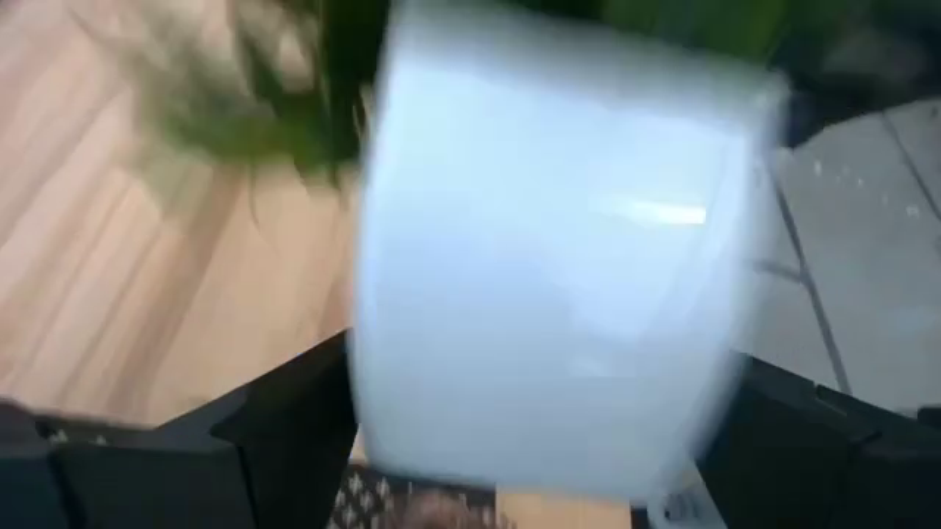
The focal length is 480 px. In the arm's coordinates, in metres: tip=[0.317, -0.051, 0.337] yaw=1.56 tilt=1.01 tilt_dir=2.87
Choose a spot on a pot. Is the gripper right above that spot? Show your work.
Pot: at (553, 252)
Where the gripper would land: (518, 352)
Error right in the picture: about -0.008 m (measured in the arm's xy plane; from this camera angle, the point appears right of the landing spot)
Error up in the picture: about 0.005 m
Picture right, in the arm's axes = (cos(yaw), sin(yaw)) = (cos(1.56), sin(1.56)) = (0.011, 1.000)
Picture up, in the arm's axes = (-sin(yaw), cos(yaw)) = (-1.000, 0.011)
Move = error right * picture right + error up * picture up = -0.008 * (0.011, 1.000) + 0.005 * (-1.000, 0.011) = (-0.005, -0.008) m
New position = tip + move = (0.317, -0.051) + (-0.005, -0.008) = (0.312, -0.059) m
Distance to move = sqrt((-0.005)^2 + (-0.008)^2) = 0.009 m
Lined up (within 0.02 m)? 0.009 < 0.02, so yes
